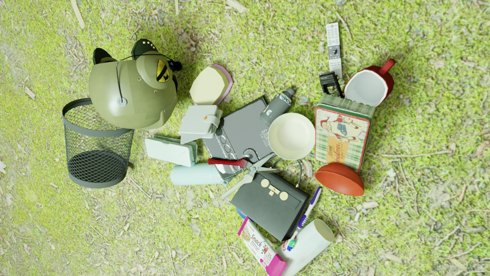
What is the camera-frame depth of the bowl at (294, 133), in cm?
87.5
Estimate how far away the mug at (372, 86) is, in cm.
74.4
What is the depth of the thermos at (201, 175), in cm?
106.3
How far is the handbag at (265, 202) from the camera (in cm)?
94.0
